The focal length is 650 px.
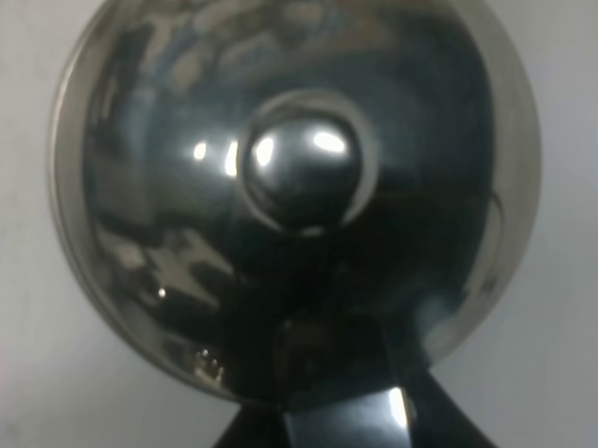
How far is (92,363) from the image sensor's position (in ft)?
0.723

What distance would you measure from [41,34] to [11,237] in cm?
5.9

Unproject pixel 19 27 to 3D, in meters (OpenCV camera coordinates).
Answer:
(-0.078, -0.055, 0.185)

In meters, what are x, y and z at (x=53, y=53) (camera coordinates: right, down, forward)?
(-0.071, -0.049, 0.192)

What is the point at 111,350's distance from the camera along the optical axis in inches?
8.80

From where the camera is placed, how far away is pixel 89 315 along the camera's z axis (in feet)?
0.707

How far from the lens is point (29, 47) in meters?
0.188

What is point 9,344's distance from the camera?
20.3cm

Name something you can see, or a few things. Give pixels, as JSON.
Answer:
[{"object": "knobbed lid", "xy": [306, 165]}]

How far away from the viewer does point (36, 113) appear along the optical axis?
7.59 inches

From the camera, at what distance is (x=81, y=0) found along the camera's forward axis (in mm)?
192

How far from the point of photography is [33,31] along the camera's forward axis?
18.8cm

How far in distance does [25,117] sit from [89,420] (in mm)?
103
